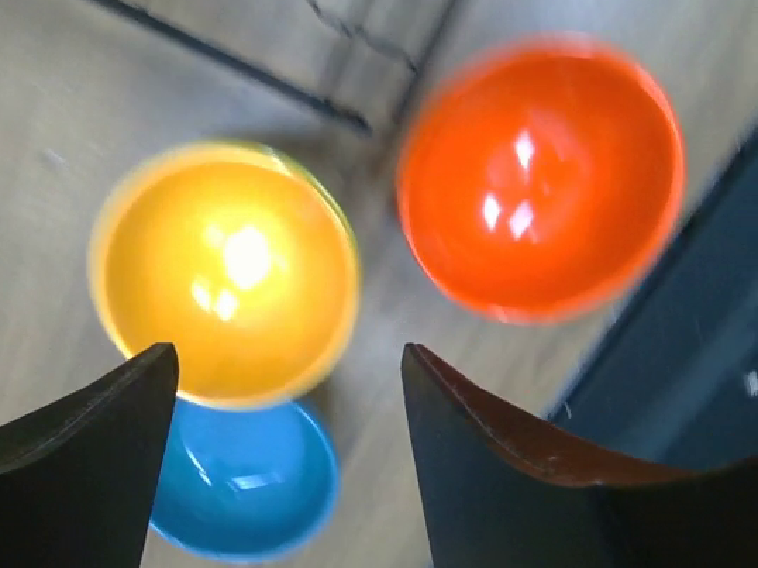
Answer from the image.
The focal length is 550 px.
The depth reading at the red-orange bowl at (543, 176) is 0.256m.
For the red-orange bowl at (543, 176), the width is 0.114m.
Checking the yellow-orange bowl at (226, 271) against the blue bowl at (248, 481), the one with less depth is the yellow-orange bowl.
